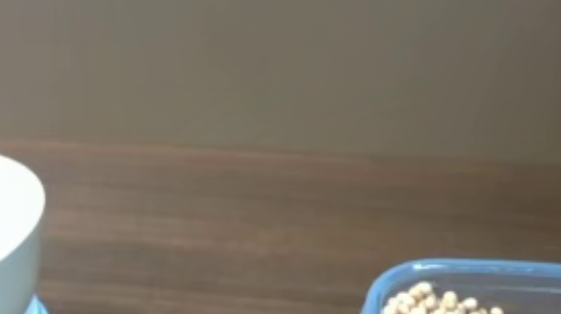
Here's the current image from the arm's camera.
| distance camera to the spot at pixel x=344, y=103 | 0.610m. |
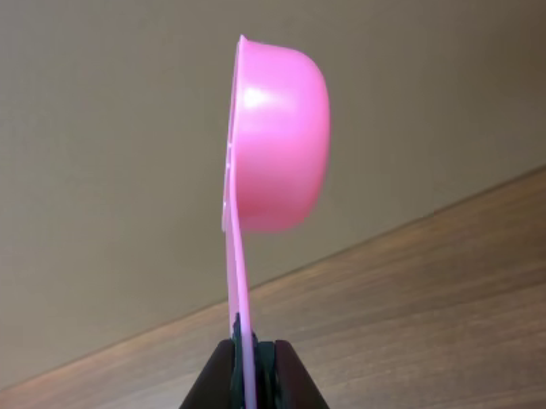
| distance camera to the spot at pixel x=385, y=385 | 0.469m. |
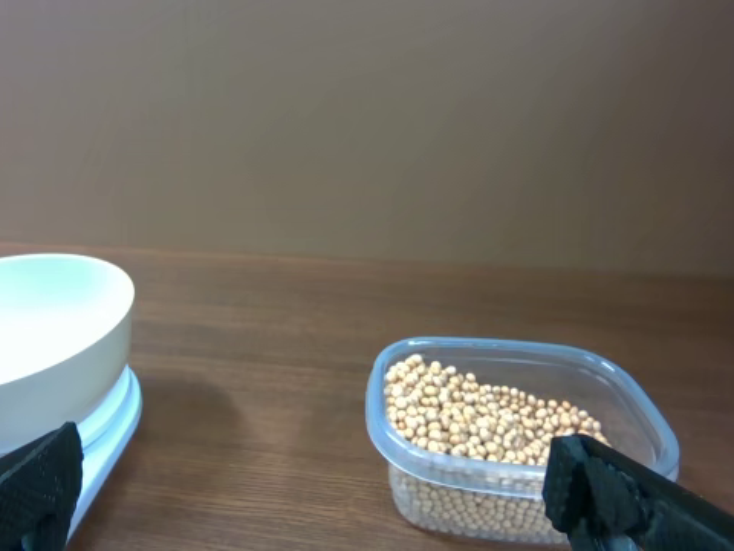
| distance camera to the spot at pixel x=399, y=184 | 0.591m. |
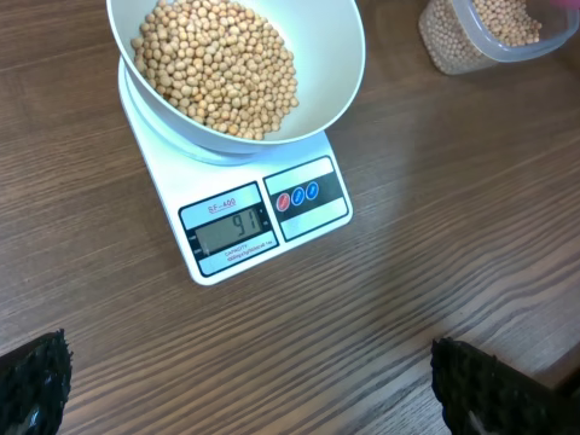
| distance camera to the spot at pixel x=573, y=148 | 0.509m. |
